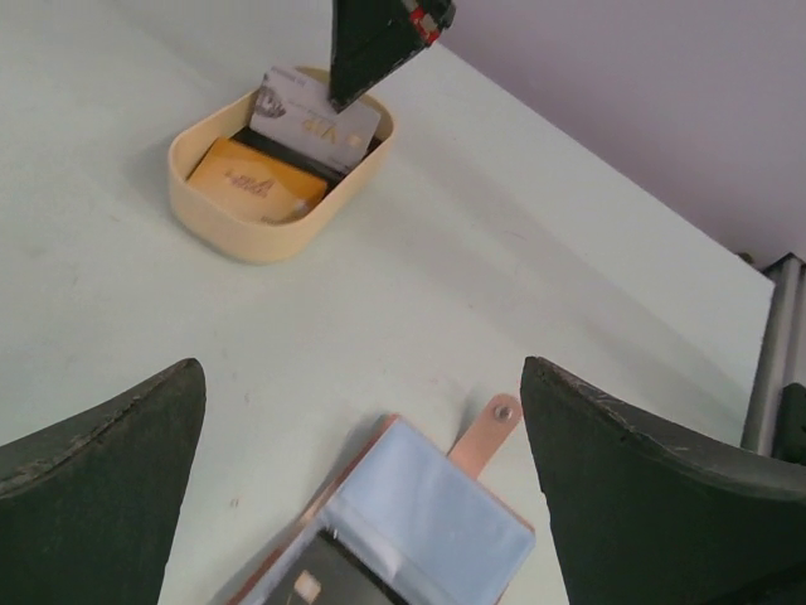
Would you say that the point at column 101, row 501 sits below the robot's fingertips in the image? yes
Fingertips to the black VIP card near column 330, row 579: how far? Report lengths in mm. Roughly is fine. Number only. 150
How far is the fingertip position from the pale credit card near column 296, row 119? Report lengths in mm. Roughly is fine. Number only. 292
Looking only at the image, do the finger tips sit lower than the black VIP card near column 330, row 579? no
